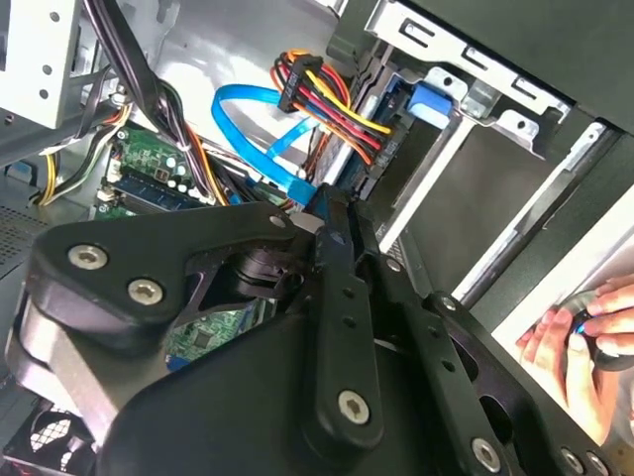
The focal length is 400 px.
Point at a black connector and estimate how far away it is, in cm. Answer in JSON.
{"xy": [304, 63], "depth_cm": 15.9}
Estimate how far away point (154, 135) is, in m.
0.316
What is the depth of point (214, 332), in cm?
40.5
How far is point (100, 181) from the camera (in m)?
0.309
